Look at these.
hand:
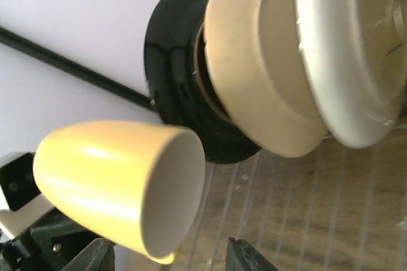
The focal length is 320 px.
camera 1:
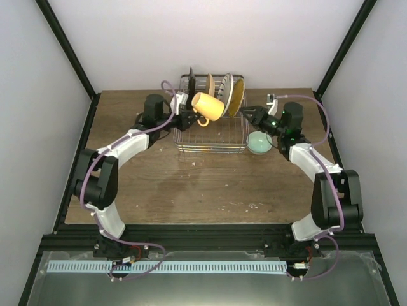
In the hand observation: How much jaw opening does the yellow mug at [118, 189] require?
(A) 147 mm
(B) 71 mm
(B)
